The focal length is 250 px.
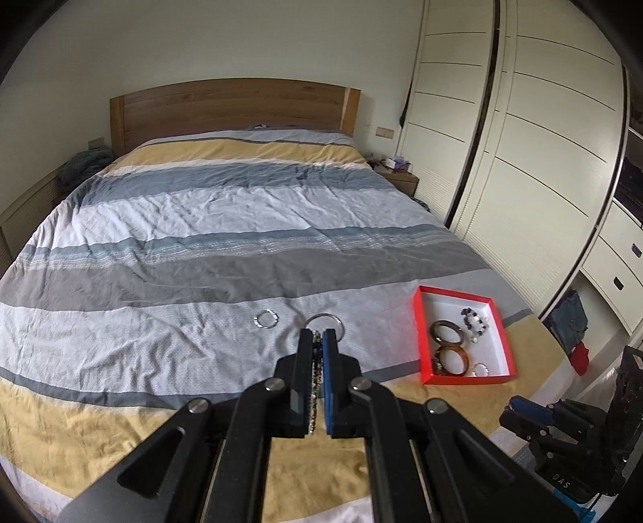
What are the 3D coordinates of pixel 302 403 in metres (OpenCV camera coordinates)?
(-0.005, 0.041, 0.069)

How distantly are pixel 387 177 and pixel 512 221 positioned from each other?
3.169 feet

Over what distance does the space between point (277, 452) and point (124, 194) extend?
107.2cm

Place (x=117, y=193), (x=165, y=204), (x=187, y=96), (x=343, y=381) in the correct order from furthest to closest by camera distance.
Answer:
(x=187, y=96) > (x=117, y=193) > (x=165, y=204) > (x=343, y=381)

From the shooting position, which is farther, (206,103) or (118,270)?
(206,103)

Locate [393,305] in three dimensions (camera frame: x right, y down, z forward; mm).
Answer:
(152, 70, 482)

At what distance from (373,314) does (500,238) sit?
121.6 centimetres

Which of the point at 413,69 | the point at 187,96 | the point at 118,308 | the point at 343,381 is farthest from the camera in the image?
the point at 413,69

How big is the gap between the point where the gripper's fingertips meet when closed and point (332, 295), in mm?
358

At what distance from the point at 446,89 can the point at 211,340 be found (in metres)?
2.027

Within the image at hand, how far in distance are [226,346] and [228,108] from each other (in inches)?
64.51

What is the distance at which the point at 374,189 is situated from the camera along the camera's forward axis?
105.7 centimetres

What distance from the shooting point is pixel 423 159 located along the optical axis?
168.7 centimetres

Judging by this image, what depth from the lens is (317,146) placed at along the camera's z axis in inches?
53.83

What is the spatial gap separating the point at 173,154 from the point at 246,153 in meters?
0.415

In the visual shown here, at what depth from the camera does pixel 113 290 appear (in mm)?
394

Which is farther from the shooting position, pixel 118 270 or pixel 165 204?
pixel 165 204

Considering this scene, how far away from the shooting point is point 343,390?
77 mm

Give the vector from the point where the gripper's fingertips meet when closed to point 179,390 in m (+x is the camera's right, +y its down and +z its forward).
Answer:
(-0.200, 0.137, 0.155)

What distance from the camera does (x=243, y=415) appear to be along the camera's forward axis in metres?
0.061

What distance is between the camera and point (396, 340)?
1.376ft

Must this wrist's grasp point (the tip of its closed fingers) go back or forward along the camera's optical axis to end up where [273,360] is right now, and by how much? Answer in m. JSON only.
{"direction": "forward", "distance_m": 0.231}

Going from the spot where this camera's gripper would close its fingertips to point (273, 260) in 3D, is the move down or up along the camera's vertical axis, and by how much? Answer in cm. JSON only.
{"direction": "up", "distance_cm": 5.9}

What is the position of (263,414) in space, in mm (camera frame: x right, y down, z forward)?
(-16, 41, 62)

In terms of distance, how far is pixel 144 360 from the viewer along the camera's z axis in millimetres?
302

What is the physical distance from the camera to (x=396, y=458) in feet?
0.148

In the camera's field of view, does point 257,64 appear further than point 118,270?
Yes
